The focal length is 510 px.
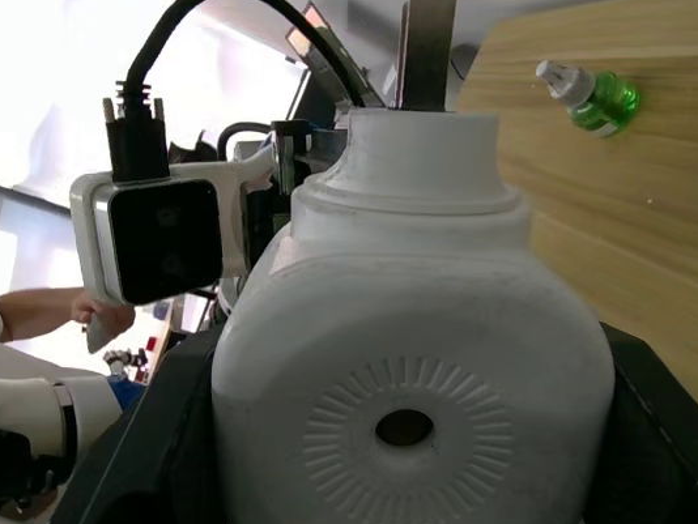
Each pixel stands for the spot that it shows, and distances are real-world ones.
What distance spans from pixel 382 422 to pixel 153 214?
0.409ft

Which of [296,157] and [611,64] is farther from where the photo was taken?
[611,64]

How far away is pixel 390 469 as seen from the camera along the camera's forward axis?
0.072m

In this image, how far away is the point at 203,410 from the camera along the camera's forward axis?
69mm

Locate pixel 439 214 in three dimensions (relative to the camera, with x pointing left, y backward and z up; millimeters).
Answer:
(-12, -68, 6)

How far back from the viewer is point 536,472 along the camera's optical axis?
70 millimetres

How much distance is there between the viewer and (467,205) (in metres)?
0.069

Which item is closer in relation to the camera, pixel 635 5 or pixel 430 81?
pixel 430 81

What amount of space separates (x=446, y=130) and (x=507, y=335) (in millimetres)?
28

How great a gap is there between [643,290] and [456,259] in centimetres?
30.9

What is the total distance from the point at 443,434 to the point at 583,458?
20 mm

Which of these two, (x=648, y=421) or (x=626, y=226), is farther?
(x=626, y=226)

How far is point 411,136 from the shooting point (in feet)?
0.223

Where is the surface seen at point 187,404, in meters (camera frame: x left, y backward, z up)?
(0.021, -0.066, -0.019)

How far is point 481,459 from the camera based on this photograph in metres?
0.071

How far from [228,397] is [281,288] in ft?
0.055

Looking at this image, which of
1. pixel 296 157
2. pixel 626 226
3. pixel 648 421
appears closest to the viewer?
pixel 648 421

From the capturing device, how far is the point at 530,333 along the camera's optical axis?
0.065 m

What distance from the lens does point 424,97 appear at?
0.238ft

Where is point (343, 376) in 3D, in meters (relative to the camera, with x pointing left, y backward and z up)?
(0.001, -0.067, -0.015)

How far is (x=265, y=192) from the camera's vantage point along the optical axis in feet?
0.648

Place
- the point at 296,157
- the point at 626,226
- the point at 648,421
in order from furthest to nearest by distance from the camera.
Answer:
1. the point at 626,226
2. the point at 296,157
3. the point at 648,421

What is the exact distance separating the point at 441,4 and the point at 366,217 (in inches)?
1.22
